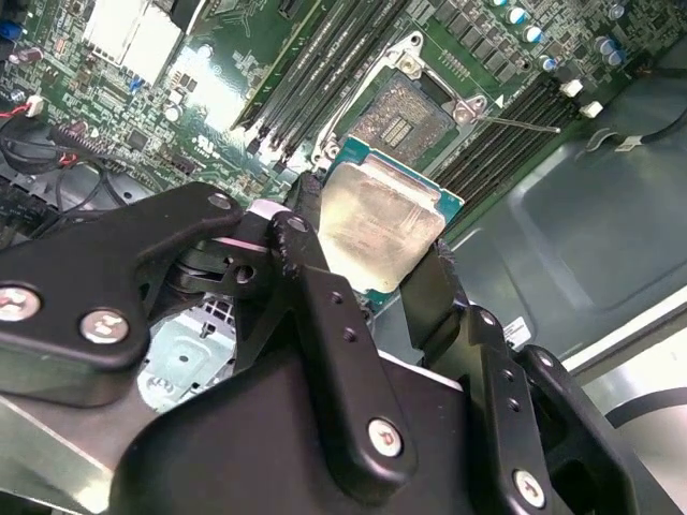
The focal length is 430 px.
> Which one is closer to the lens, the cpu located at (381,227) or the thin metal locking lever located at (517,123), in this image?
The cpu, I think.
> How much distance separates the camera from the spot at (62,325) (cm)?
Maybe 5.6 centimeters.
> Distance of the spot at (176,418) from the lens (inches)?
Estimated at 2.3 inches.
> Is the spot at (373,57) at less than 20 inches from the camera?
yes
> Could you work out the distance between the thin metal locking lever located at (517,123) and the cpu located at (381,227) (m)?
About 0.178 meters.
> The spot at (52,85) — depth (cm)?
Approximately 26.5 centimeters.
